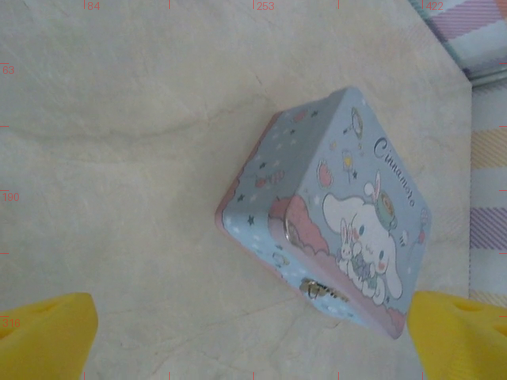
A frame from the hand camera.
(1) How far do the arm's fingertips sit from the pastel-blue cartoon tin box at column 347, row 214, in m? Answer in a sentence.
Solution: Right now, the pastel-blue cartoon tin box at column 347, row 214 is 0.136 meters from the gripper tips.
